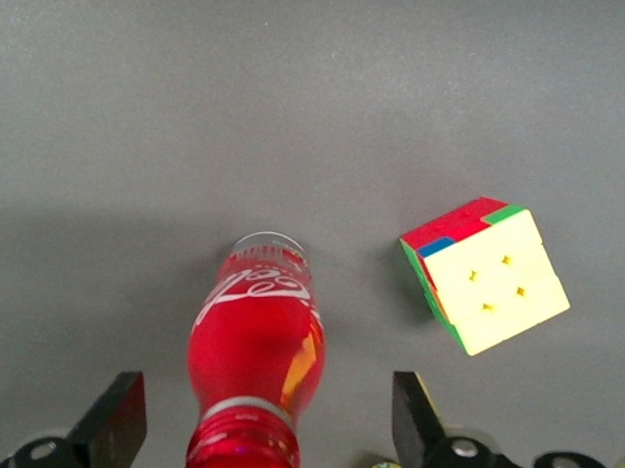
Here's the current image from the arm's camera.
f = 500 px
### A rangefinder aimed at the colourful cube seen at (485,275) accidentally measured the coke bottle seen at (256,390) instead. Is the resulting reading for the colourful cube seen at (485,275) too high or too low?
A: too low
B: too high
A

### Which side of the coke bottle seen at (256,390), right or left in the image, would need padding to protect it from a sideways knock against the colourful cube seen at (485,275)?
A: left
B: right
B

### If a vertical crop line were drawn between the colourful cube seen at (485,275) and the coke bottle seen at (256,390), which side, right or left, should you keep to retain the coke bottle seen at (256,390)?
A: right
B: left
B

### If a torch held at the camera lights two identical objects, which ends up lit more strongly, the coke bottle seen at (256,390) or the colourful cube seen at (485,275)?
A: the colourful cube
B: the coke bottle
B

